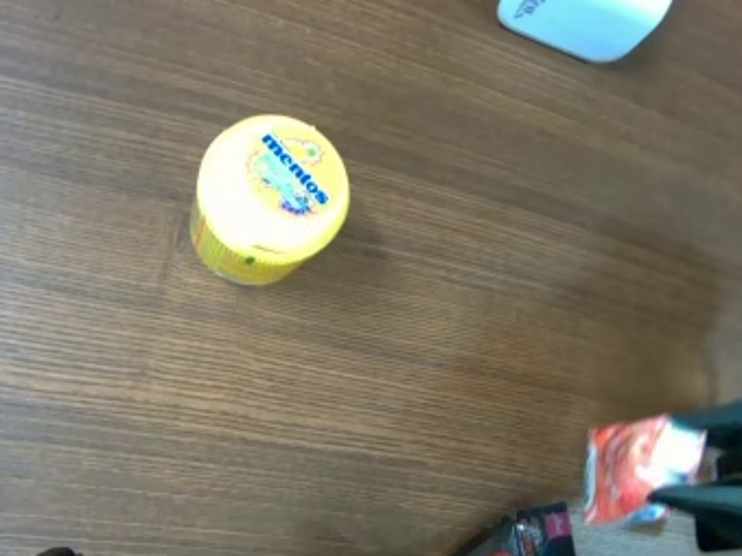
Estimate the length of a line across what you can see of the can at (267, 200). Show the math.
Physical size ≈ 5.7 cm
Opposite edges: (195, 200), (349, 200)
Size in pixels = 349 - 195 = 154 px
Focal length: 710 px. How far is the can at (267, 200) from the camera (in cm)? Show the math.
Depth = focal length * physical size / size in pixels = 710 * 5.7 / 154 = 26.3 cm
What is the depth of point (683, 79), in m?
0.474
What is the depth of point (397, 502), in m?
0.376
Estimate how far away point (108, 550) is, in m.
0.321
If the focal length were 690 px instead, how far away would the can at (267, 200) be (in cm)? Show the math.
Depth = focal length * physical size / size in pixels = 690 * 5.7 / 154 = 25.5 cm
